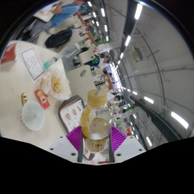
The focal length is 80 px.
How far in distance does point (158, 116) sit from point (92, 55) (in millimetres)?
4395

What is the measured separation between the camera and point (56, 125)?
0.906 ft

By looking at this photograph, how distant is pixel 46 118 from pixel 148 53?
14.787ft

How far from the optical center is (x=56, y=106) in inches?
12.64

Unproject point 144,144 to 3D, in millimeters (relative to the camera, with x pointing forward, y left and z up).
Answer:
(5175, -4611, -4701)

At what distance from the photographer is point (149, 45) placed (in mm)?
2344

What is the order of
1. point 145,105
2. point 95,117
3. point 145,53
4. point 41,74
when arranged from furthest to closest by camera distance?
1. point 145,105
2. point 145,53
3. point 41,74
4. point 95,117

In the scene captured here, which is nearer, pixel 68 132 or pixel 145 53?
pixel 68 132

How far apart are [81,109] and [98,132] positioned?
468 mm

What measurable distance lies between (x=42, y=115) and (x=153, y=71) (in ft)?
14.725

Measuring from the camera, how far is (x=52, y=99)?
305mm

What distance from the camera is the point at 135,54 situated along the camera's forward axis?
3.421m

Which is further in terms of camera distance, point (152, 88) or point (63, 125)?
point (152, 88)

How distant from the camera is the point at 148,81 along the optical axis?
3915mm

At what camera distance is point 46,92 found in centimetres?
25.8

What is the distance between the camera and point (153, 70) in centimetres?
298.5

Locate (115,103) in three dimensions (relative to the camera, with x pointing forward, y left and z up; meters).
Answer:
(2.638, -0.645, -0.246)
